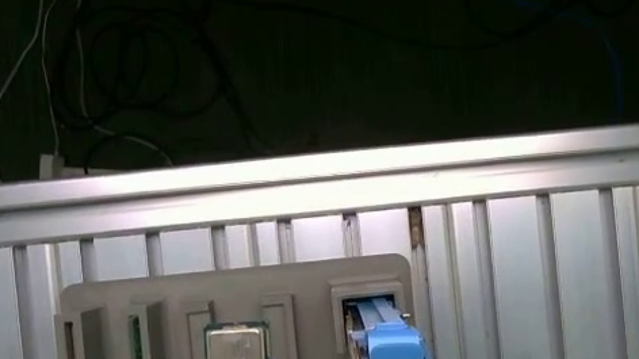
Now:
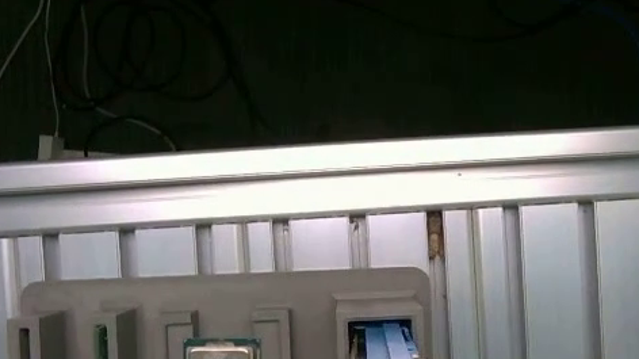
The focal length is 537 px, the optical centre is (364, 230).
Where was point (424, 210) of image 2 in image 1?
[405, 207]
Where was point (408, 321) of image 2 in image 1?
[392, 296]
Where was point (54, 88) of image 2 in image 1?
[53, 109]
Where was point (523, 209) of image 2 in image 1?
[490, 202]
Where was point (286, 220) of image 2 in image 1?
[288, 219]
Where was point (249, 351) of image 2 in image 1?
[260, 331]
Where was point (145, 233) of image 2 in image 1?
[168, 235]
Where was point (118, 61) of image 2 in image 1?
[114, 81]
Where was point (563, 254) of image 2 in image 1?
[526, 239]
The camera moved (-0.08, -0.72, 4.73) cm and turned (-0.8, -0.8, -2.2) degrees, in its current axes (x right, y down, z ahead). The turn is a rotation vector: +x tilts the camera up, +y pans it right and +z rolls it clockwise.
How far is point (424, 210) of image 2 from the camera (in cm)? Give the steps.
In image 1: (405, 207)
Lens distortion: small
With the camera's turn undone = (405, 207) rotated by (0.8, 0.8, 2.2) degrees = (414, 201)
Disparity in x = 414 - 424 = -10 px
Pixels from centre = 414 - 364 = 50 px
Depth = (focal length · move right - pixels from centre · move ahead) / disparity = (537 · (-0.08) - 50 · 4.73) / (-10) = (-42.96 - 236.5) / (-10) = -279.46 / (-10) = 27.9 cm
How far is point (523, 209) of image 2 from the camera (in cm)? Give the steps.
In image 1: (490, 202)
Lens distortion: small
With the camera's turn undone = (490, 202) rotated by (0.8, 0.8, 2.2) degrees = (499, 199)
Disparity in x = 499 - 523 = -24 px
Pixels from centre = 499 - 364 = 135 px
Depth = (focal length · move right - pixels from centre · move ahead) / disparity = (537 · (-0.08) - 135 · 4.73) / (-24) = (-42.96 - 638.55) / (-24) = -681.51 / (-24) = 28.4 cm
